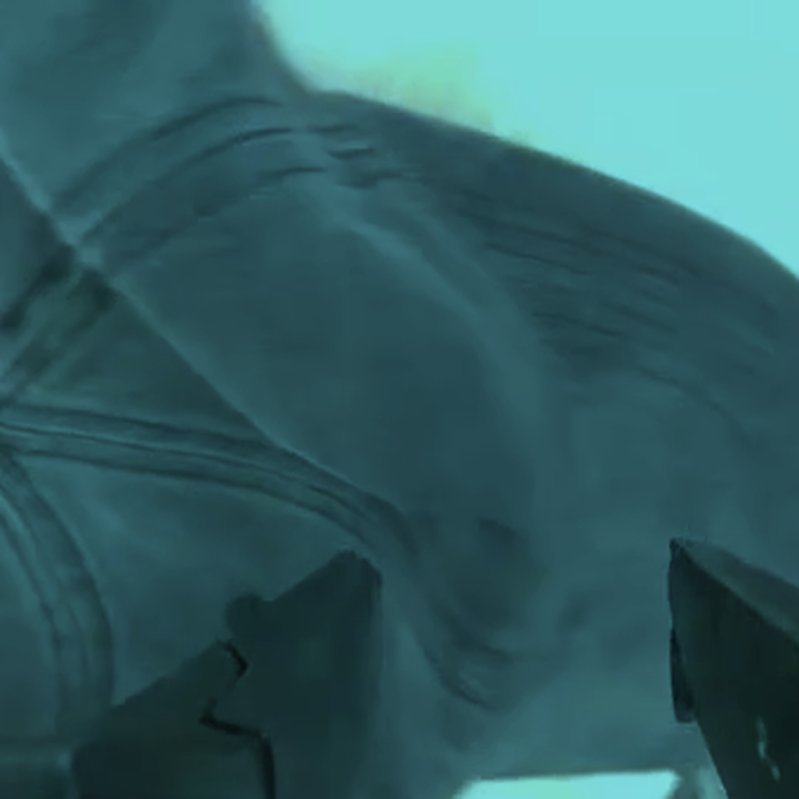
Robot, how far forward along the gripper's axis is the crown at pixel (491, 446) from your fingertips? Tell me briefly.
5.0 centimeters more.
